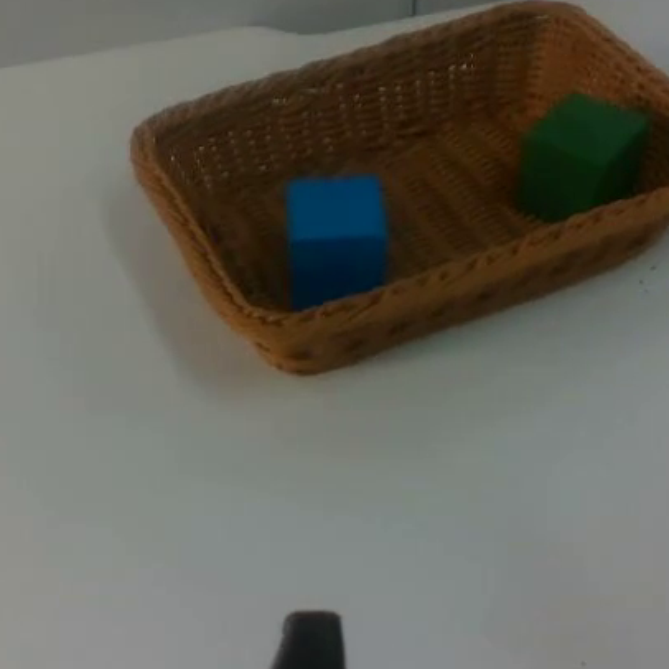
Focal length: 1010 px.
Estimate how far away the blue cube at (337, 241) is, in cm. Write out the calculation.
True size ≈ 4.8 cm
Edges: (289, 244), (386, 239)
Size in the image = √((386 - 289)² + (244 - 239)²) = 97 px
Depth = focal length · true size / size in the image = 1010 · 4.8 / 97 = 50.0 cm
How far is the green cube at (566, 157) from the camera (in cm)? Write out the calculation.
True size ≈ 6.8 cm
Edges: (523, 147), (637, 176)
Size in the image = √((637 - 523)² + (176 - 147)²) = 118 px
Depth = focal length · true size / size in the image = 1010 · 6.8 / 118 = 58.2 cm
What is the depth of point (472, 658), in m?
0.42
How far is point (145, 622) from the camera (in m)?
0.44
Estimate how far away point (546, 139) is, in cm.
54.3
